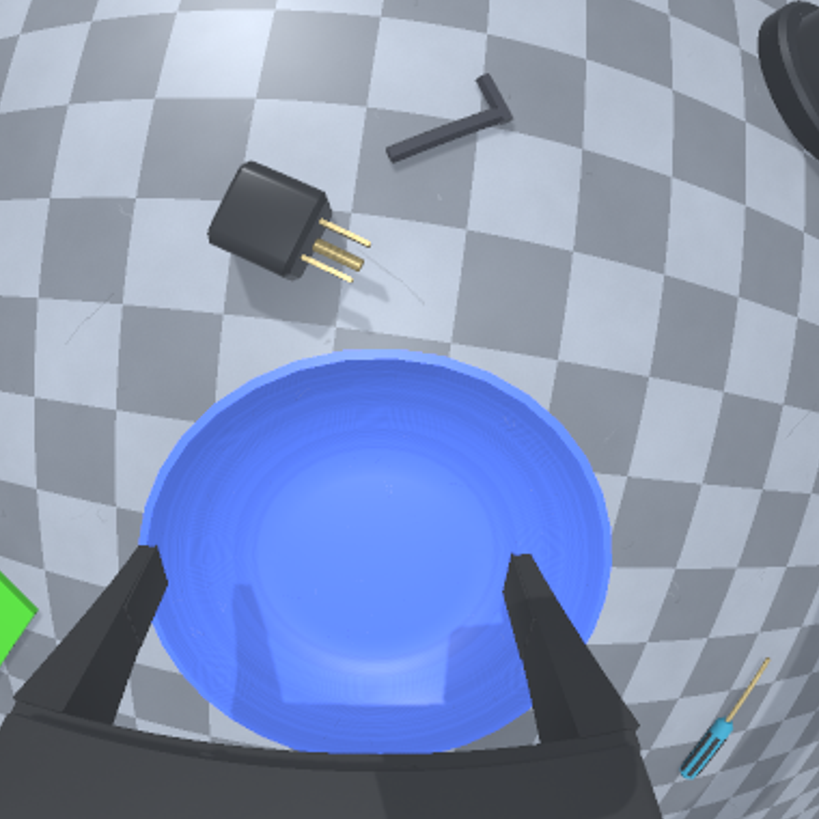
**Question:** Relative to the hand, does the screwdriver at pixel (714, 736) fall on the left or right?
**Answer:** right

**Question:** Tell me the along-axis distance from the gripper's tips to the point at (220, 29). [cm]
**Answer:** about 10.0cm

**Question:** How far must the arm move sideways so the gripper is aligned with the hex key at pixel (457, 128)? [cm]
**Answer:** 4.1cm right

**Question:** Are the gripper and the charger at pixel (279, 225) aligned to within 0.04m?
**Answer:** no

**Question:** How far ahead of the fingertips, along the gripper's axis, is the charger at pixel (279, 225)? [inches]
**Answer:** about 1.9in

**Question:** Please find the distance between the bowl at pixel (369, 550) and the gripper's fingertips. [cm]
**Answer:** about 5.7cm

